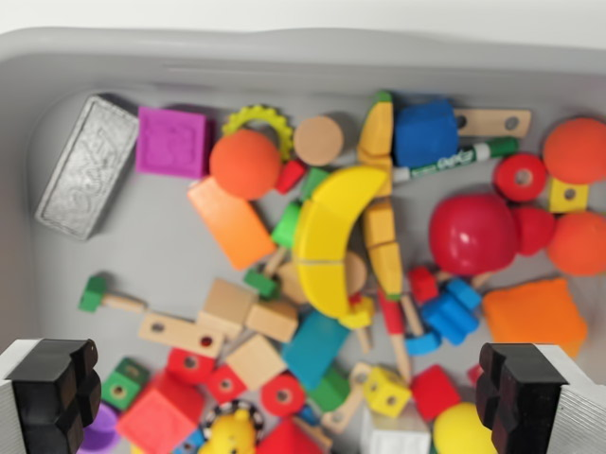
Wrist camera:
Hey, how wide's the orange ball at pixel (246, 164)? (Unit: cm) 5.9 centimeters
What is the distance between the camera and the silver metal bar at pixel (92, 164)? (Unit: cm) 42.9 centimeters
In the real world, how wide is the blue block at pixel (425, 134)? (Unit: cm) 5.4 centimeters
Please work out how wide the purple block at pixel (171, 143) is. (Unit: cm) 5.8 centimeters
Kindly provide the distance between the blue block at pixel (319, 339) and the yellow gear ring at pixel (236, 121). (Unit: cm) 22.0 centimeters
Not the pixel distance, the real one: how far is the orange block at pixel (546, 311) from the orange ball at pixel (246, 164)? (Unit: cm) 32.8 centimeters
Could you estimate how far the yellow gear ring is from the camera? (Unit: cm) 43.7 centimeters
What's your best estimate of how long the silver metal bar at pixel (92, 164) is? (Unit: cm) 12.5 centimeters
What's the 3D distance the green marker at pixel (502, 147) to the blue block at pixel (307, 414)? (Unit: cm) 33.3 centimeters
